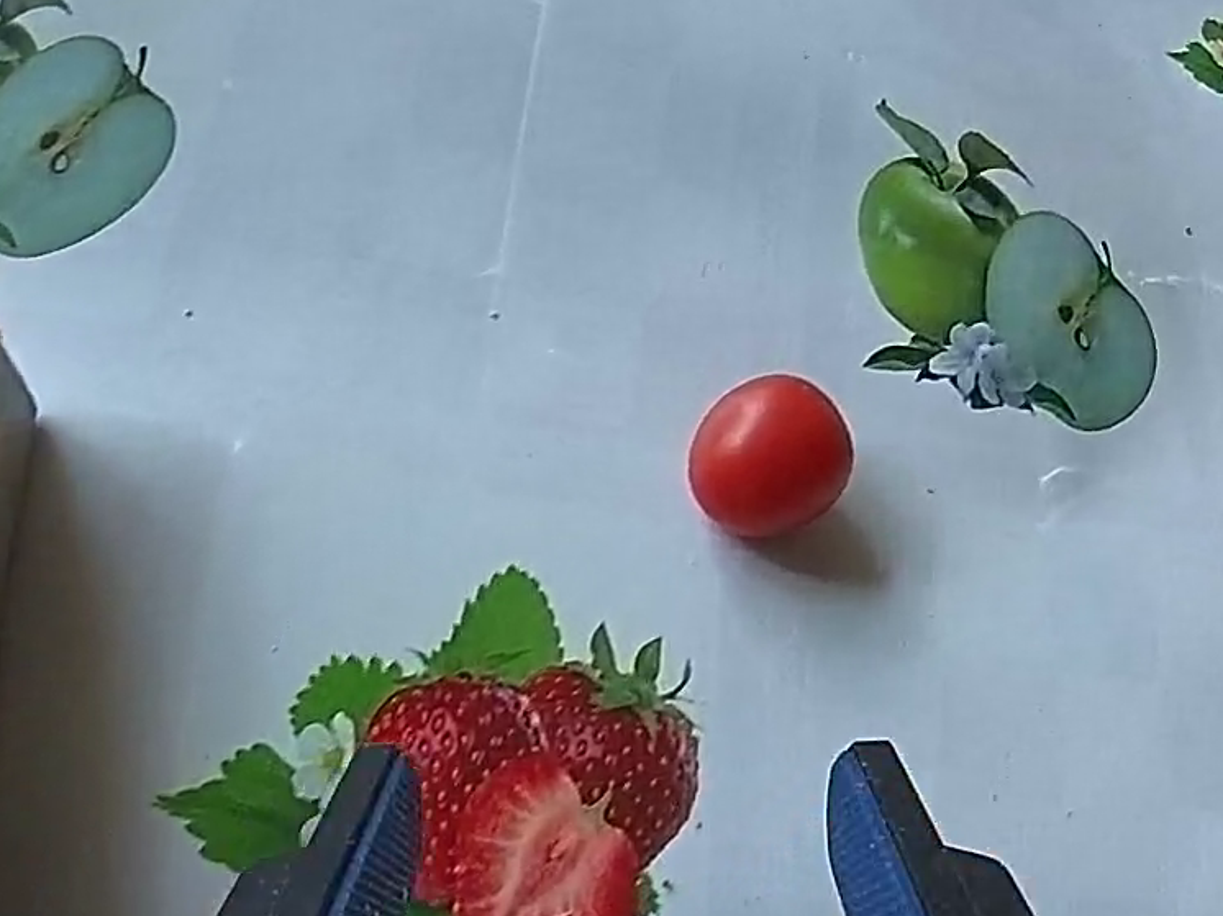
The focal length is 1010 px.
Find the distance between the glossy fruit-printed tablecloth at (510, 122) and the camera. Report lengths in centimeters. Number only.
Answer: 22.1
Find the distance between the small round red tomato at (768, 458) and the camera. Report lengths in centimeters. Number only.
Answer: 18.6
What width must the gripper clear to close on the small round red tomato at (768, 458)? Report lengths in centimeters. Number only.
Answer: 3.3
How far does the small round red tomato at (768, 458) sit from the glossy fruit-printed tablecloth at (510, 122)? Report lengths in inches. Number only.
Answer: 4.0
